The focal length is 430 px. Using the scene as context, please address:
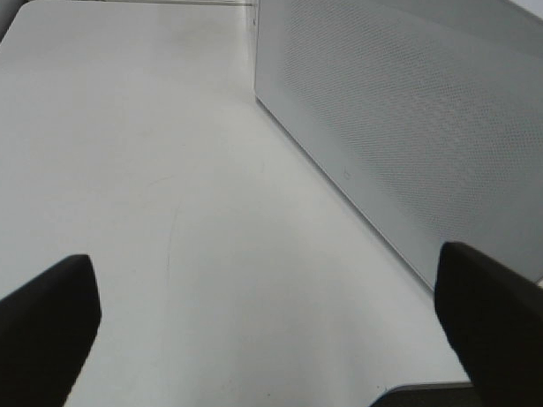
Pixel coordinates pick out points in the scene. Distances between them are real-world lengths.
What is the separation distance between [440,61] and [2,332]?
11.47 inches

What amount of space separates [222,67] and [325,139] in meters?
0.228

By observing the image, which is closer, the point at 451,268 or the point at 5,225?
the point at 451,268

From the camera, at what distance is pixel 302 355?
14.12 inches

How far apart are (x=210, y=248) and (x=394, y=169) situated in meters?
0.182

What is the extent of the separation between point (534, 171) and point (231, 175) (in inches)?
11.47

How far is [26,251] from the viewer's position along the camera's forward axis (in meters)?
0.399

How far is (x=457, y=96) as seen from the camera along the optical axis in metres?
0.290

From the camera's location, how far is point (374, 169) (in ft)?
1.319

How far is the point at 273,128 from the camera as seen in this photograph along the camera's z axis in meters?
0.528

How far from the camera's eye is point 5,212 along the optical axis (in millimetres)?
424

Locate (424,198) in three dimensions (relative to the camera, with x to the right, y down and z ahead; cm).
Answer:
(12.4, -0.5, 35.8)

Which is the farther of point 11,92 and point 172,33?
point 172,33

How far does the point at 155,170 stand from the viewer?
47.2 cm

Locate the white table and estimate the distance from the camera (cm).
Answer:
(121,166), 47.2 cm

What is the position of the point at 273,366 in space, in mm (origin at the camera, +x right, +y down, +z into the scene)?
(1, 128, 351)

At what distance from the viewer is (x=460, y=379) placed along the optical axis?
35.6 centimetres

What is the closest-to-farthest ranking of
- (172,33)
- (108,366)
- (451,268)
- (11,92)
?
(451,268), (108,366), (11,92), (172,33)
